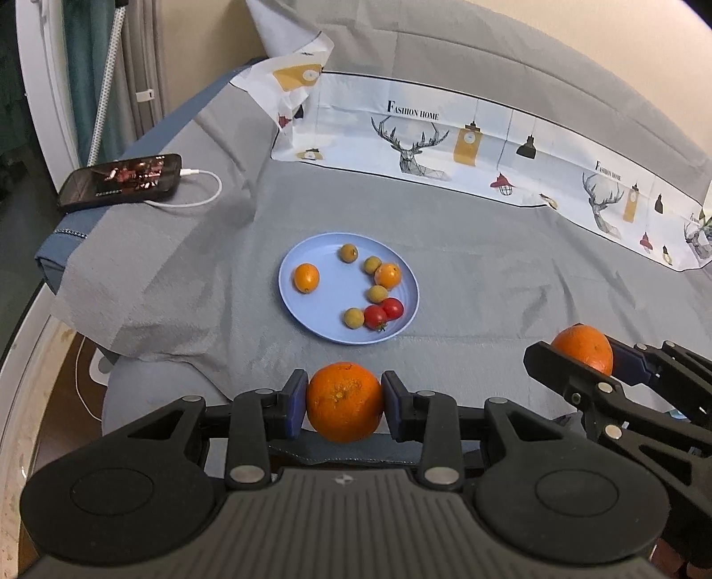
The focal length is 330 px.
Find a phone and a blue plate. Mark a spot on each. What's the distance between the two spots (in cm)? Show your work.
Phone: pixel (120, 181), depth ≈ 29.4 cm
Blue plate: pixel (312, 312), depth ≈ 43.2 cm
Offset across the image ≈ 25.8 cm
Depth offset = 43.2 − 29.4 = 13.8 cm
Total distance = √(offset across the image² + depth offset²) = √(25.8² + 13.8²) = 29.3 cm
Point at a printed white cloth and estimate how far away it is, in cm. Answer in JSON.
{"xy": [467, 147], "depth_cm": 72.8}
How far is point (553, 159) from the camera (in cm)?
69.8
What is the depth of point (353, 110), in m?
0.688
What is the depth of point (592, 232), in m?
0.694
